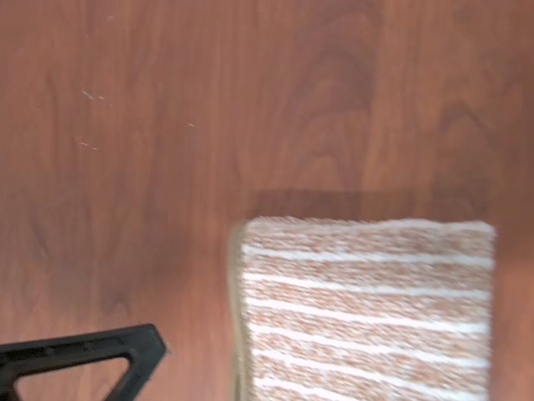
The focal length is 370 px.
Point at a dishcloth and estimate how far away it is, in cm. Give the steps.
Location: (361, 304)
Edges: (234, 369), (487, 381)
Apparent span = √((487 - 234)² + (381 - 369)²) = 253 px
Physical span ≈ 13.0 cm
Depth = focal length × physical span / apparent span = 370 × 13.0 / 253 = 19.0 cm
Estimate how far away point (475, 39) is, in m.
0.18
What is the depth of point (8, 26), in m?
0.34
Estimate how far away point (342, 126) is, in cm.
20.9
